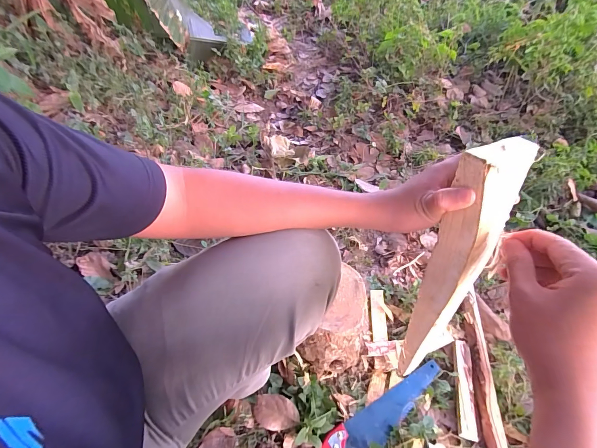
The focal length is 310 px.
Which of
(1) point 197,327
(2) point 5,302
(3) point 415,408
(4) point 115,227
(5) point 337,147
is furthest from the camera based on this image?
(5) point 337,147

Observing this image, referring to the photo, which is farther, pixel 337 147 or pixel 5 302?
pixel 337 147

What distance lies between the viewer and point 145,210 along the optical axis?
0.324 meters

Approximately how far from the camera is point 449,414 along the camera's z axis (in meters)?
0.715

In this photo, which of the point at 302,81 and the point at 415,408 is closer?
the point at 415,408

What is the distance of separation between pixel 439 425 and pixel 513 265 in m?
0.605

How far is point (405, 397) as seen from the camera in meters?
0.719

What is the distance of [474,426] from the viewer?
691 millimetres

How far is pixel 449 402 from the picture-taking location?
73.3 cm

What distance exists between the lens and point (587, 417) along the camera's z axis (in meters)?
0.197

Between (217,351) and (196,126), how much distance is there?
109.5cm

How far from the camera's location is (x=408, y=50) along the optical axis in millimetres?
1465

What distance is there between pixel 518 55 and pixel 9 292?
72.80 inches

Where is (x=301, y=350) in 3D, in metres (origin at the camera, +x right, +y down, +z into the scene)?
(0.008, 0.285, 0.702)

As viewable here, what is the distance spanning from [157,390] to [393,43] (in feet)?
5.515

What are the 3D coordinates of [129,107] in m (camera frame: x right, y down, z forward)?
(-0.579, -0.398, 1.066)

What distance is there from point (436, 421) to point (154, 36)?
1.810 metres

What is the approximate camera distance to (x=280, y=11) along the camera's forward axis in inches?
87.89

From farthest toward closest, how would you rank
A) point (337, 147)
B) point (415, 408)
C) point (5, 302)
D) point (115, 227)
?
1. point (337, 147)
2. point (415, 408)
3. point (115, 227)
4. point (5, 302)

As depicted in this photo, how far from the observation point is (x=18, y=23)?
0.856m

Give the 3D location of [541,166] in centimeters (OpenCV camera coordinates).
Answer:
(85.4, -20.3, 109.0)

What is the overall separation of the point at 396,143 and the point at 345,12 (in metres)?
0.995
